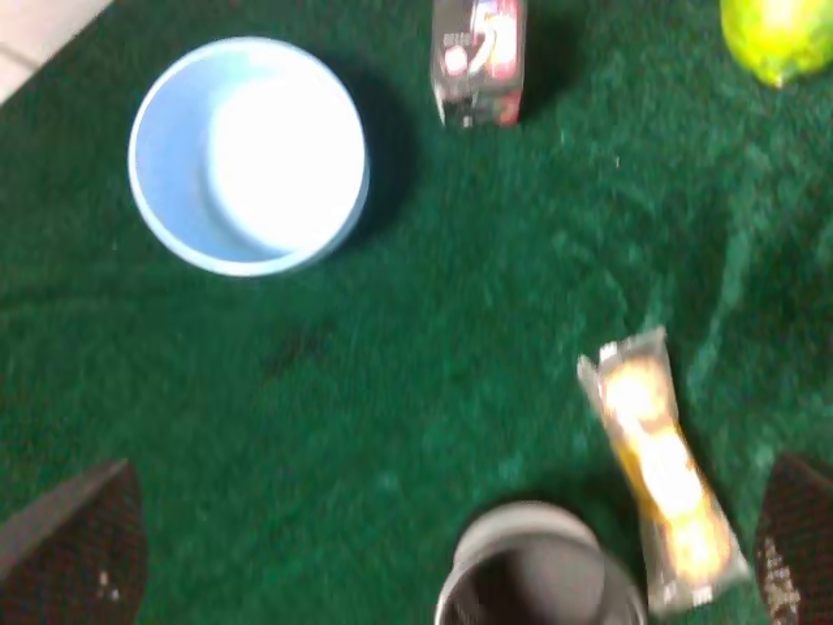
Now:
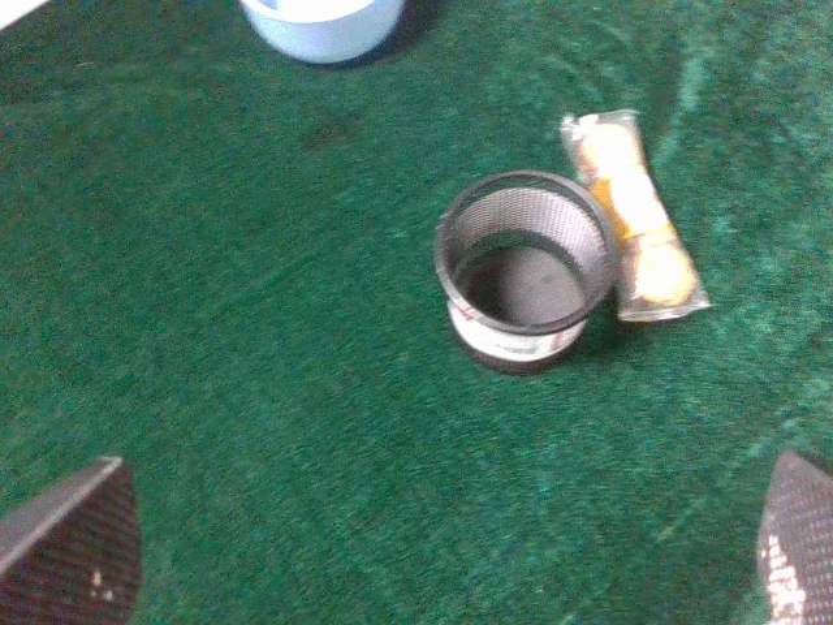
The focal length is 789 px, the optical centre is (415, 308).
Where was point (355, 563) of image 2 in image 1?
out of view
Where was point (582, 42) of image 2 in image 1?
[599, 213]
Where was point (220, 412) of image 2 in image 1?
out of view
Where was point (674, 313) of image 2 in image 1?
[712, 593]
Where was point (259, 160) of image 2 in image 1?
[215, 393]
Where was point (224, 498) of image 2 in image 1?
out of view
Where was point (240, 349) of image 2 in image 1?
out of view
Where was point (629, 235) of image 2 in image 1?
[660, 508]
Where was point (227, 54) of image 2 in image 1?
[157, 247]
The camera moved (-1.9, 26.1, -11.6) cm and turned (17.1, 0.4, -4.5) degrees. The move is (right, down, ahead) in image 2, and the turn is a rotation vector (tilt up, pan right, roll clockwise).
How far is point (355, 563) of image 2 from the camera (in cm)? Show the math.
Match in image 1: out of view, so can't triangulate
Depth by eye ~ 43.5 cm
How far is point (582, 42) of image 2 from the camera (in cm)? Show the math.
Match in image 1: (599, 213)
Lens distortion: small
With the camera's turn undone = (599, 213) rotated by (-17.1, -0.4, 4.5) degrees = (593, 465)
Parallax in y = 465 - 42 = 423 px
Pixels from centre = 465 - 308 = 157 px
Depth = (focal length * move down - pixels from centre * move ahead) / parallax = (789 * 26.1 - 157 * (-11.6)) / 423 = (20592.9 - (-1821.2)) / 423 = 22414.1 / 423 = 53.0 cm
